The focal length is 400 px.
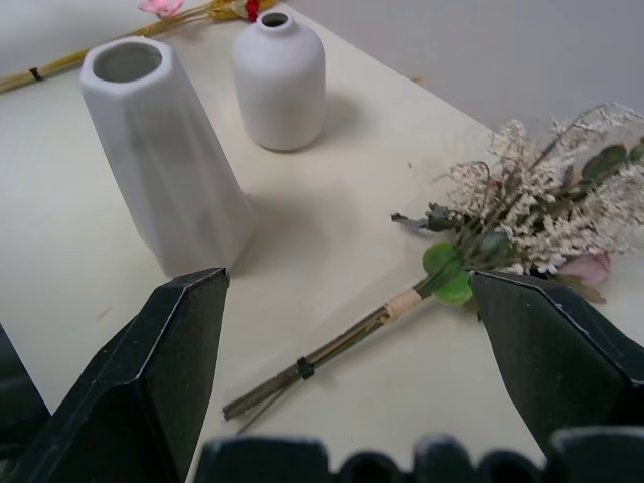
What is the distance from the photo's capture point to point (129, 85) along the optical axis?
0.557 ft

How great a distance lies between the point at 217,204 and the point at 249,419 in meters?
0.126

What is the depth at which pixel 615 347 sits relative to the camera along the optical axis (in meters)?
0.062

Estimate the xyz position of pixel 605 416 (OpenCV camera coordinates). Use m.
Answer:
(0.044, 0.027, 0.060)

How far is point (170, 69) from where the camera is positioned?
0.177 metres

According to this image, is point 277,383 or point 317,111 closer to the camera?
point 277,383

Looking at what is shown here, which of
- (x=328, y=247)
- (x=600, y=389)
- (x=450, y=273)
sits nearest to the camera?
(x=600, y=389)

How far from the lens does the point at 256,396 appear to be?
8.91 inches

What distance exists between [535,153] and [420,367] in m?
0.160

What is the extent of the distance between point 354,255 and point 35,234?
236 mm

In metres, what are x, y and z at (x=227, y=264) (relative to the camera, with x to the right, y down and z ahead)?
(-0.061, 0.017, 0.274)

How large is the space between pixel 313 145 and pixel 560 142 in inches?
7.33

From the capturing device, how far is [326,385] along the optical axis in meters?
0.242

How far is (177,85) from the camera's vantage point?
18.1 centimetres

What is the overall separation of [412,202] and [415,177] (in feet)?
0.087

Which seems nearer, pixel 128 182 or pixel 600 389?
pixel 600 389

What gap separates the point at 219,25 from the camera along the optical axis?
1.456 feet

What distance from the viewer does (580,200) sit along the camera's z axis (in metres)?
0.226

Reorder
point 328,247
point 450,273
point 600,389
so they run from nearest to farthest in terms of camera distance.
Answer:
point 600,389
point 450,273
point 328,247

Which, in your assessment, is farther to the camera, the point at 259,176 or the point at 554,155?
the point at 259,176

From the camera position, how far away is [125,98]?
17.0 cm

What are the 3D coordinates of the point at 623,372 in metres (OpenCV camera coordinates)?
(0.045, 0.020, 0.059)

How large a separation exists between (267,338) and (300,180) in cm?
13.3
